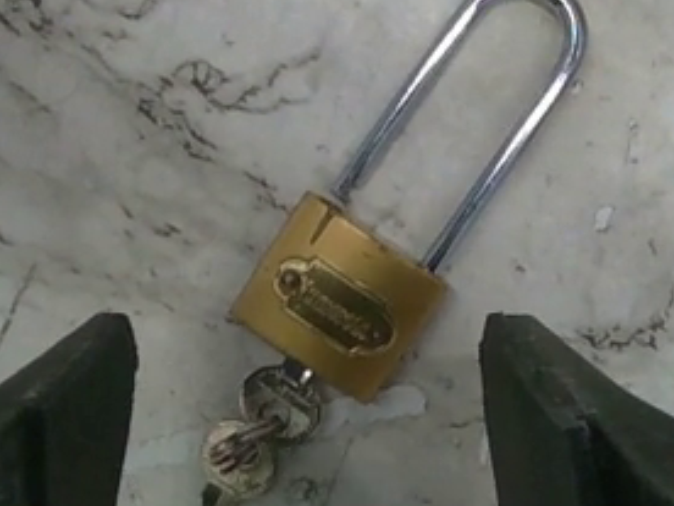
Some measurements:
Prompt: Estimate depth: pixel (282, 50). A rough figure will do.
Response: approximately 175 mm

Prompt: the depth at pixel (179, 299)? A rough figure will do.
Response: approximately 181 mm

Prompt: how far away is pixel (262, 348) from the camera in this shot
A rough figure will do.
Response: approximately 180 mm

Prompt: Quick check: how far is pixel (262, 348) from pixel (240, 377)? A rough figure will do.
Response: approximately 7 mm

